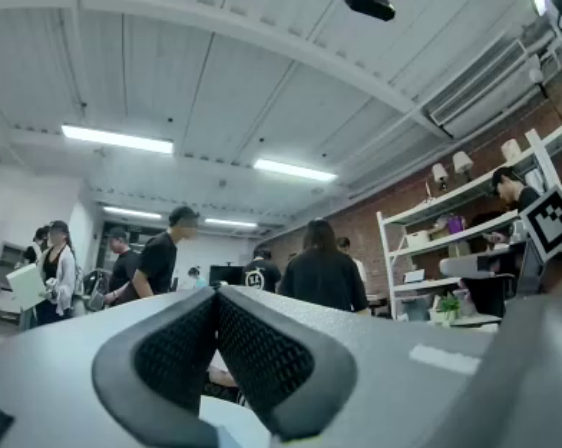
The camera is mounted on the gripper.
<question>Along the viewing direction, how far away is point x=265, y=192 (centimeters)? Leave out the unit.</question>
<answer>425.8</answer>
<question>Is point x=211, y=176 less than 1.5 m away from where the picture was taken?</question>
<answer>Nope.</answer>
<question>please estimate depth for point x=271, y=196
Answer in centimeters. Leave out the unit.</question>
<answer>449.5</answer>
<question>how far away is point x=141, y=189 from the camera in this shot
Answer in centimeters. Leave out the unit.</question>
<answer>358.6</answer>
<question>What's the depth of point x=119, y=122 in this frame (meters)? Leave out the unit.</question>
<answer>1.848</answer>
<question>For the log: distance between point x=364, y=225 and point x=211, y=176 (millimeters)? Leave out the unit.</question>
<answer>2860</answer>
